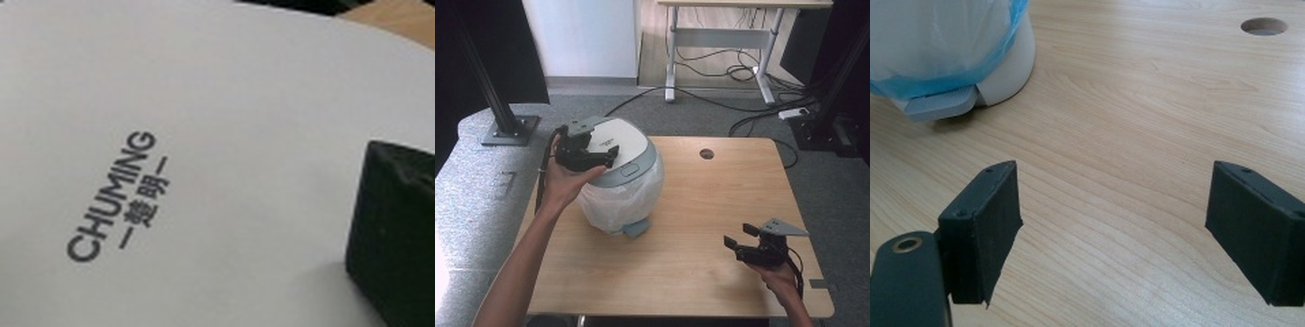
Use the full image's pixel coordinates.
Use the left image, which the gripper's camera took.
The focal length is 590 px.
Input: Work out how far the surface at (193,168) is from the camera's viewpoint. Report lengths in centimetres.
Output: It's 11.9 cm away.
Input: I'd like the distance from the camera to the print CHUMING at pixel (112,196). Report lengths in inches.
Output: 4.3 in or so.
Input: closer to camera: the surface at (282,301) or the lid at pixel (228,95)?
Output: The surface at (282,301).
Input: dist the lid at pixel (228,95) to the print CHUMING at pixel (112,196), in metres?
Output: Best guess: 0.049 m.
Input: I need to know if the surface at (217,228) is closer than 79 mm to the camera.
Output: no
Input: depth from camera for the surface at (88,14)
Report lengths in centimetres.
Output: The surface at (88,14) sits about 17.1 cm away.
